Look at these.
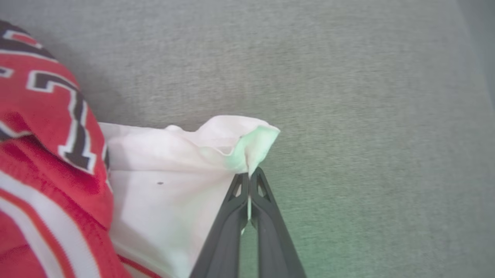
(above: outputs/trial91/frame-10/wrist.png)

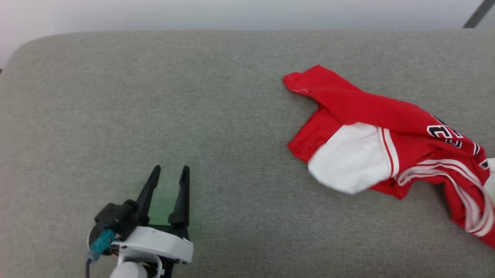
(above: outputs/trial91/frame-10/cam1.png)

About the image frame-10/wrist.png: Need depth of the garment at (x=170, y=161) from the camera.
about 10.8 cm
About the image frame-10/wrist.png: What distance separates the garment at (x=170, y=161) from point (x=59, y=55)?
about 12.3 cm
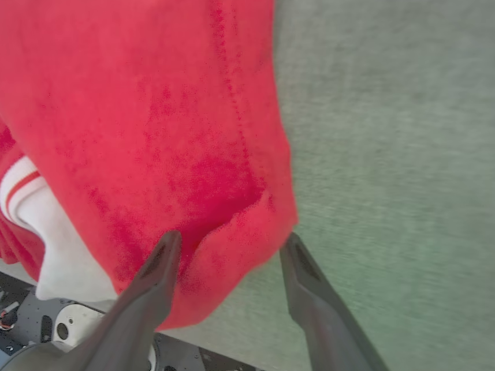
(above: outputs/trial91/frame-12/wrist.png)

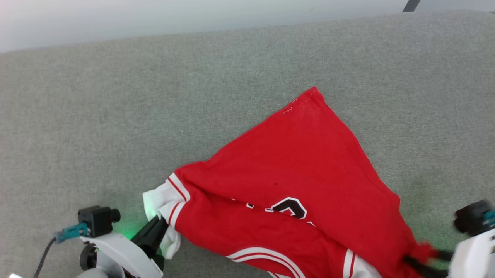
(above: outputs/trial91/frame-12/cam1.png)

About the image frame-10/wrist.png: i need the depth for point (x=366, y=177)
about 12.5 cm
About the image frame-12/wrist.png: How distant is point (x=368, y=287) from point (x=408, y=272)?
about 1.5 cm
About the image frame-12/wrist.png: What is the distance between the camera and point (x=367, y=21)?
about 9.7 cm
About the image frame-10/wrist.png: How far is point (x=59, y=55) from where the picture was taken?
about 13.4 cm
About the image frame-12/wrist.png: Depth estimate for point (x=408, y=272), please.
about 10.7 cm
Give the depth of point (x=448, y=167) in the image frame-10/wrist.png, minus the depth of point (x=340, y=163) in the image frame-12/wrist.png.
2.4 cm
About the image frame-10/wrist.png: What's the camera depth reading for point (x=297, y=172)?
about 12.4 cm
